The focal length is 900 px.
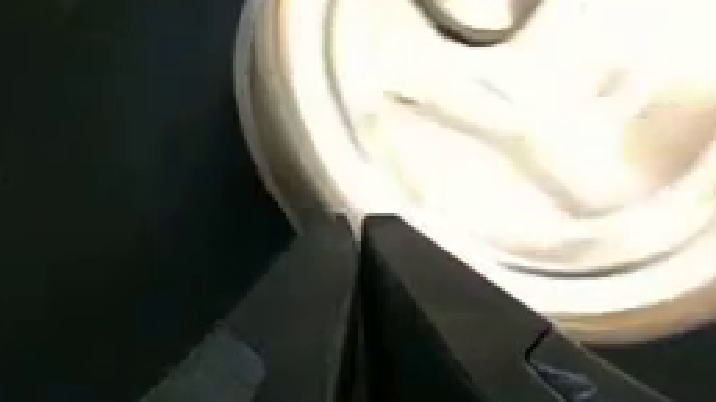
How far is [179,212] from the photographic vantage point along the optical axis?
0.661 ft

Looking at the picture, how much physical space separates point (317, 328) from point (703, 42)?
0.263 feet

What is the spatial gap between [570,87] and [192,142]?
0.10m

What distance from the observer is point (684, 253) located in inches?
4.91

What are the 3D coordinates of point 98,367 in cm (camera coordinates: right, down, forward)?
(-5.7, 3.6, 19.8)

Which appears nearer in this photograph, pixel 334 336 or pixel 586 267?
pixel 334 336

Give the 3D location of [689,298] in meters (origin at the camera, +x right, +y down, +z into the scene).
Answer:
(0.043, 0.012, 0.124)

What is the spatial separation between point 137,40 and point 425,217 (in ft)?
0.35

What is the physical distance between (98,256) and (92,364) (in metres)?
0.02

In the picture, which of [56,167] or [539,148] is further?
[56,167]

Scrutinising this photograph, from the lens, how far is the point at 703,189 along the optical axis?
4.97 inches

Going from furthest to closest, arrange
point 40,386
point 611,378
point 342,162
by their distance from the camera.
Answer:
point 40,386 → point 342,162 → point 611,378

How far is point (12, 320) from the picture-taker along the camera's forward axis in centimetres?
19.5

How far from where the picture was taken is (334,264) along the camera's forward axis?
0.296 ft

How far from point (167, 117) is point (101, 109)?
0.01 metres

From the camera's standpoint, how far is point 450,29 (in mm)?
121

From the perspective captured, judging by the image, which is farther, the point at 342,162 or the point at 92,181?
the point at 92,181

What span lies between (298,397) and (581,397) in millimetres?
20

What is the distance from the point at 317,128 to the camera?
0.12 metres

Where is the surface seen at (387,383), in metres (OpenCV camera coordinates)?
(0.003, 0.018, 0.092)

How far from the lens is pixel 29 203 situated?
0.644 feet

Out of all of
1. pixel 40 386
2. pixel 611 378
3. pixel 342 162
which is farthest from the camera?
pixel 40 386

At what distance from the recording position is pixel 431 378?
78 mm
